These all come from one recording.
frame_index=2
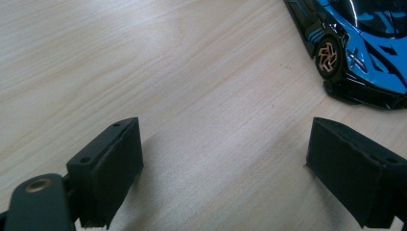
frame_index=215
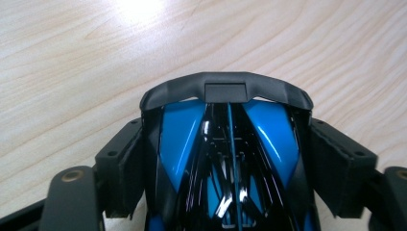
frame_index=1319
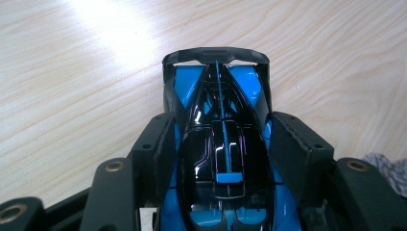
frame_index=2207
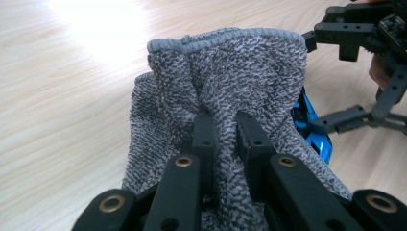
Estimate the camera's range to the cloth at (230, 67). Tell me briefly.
3.7 in, roughly.
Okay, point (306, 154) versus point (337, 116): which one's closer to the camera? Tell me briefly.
Should be point (306, 154).
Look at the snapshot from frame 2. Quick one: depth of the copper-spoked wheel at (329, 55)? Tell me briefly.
The camera is 5.1 in from the copper-spoked wheel at (329, 55).
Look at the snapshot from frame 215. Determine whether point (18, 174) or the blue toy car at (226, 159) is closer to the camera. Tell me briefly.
The blue toy car at (226, 159) is closer.
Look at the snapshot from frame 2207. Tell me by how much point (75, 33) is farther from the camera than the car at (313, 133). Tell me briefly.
2.0 in farther.
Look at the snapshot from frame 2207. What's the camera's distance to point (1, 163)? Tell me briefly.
About 6.0 in.
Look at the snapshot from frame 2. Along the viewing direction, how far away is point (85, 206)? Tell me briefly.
I'd estimate 2.4 in.
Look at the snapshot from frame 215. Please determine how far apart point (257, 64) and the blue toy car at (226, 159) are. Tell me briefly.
I'd say 3.3 in.
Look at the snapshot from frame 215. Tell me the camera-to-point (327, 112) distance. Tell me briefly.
That's 4.8 in.
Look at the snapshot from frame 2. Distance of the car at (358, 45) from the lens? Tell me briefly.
The camera is 4.9 in from the car at (358, 45).
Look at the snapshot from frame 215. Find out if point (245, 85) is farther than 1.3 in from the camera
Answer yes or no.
yes
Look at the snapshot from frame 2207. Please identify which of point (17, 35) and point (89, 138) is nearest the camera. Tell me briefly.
Point (89, 138), I think.
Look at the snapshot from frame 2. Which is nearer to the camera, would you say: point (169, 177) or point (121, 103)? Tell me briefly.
Point (169, 177) is nearer the lens.
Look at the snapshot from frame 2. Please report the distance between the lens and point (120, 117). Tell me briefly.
Estimated at 4.6 in.
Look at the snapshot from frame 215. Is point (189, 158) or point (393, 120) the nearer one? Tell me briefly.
Point (189, 158) is nearer the lens.
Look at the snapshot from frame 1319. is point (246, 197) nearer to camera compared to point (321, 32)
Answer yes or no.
yes
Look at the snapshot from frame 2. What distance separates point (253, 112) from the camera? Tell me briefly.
That's 4.6 in.
